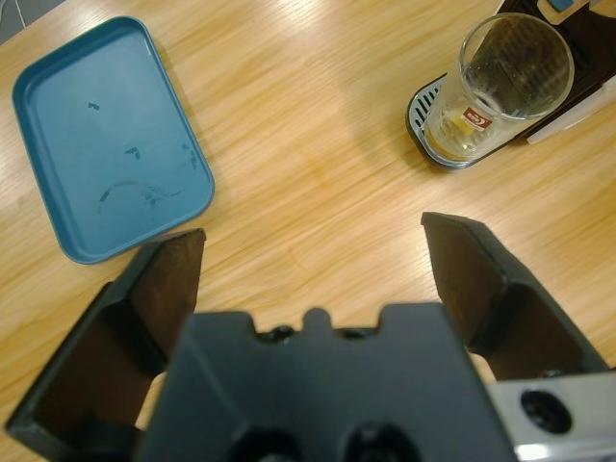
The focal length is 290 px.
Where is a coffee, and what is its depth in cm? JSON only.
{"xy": [457, 144], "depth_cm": 21.6}
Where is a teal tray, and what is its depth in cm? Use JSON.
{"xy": [101, 135], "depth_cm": 29.7}
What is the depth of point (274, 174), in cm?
28.7
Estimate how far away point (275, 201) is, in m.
0.285
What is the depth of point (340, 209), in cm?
28.1
